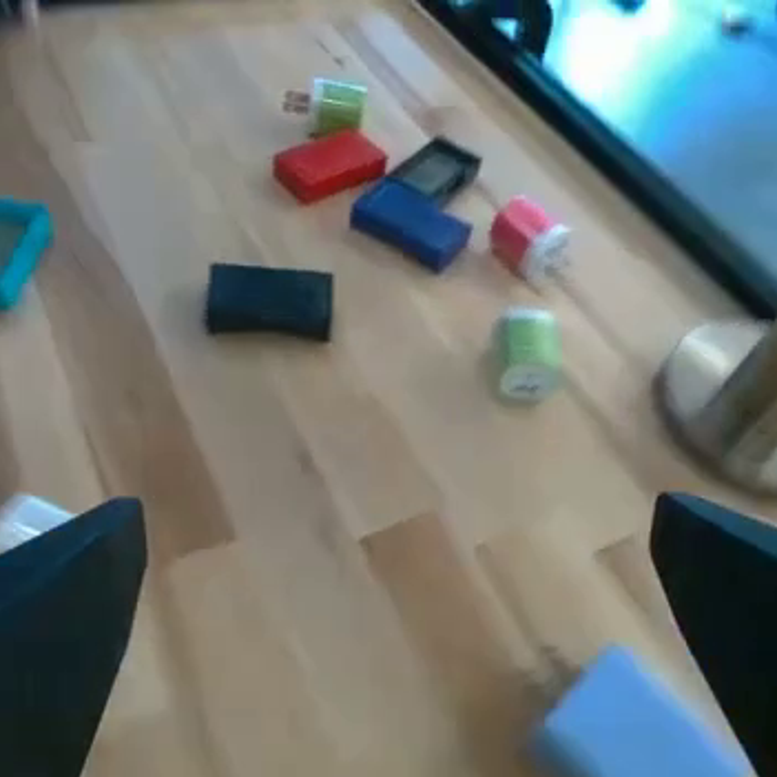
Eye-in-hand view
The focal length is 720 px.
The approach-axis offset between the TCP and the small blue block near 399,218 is 31.6 cm.
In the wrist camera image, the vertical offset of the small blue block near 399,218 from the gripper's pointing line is 0.9 cm up.
